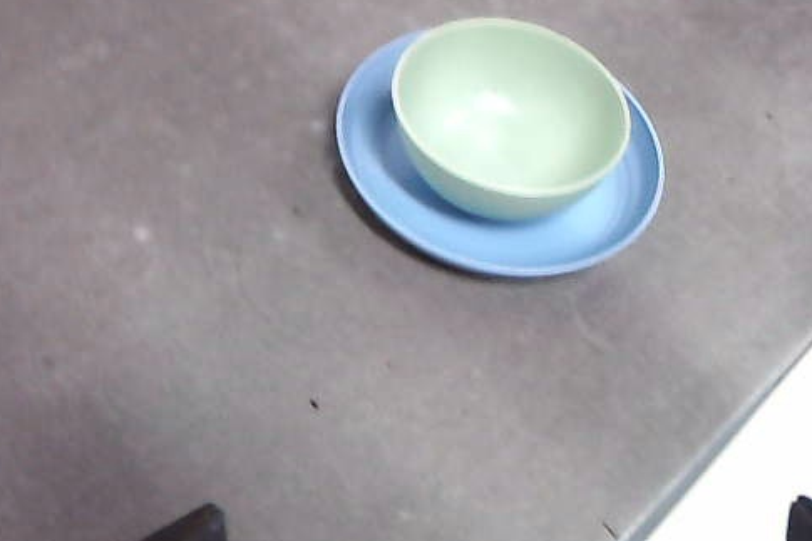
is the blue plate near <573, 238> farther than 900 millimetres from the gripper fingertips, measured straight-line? no
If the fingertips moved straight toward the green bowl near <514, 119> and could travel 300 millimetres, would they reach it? no
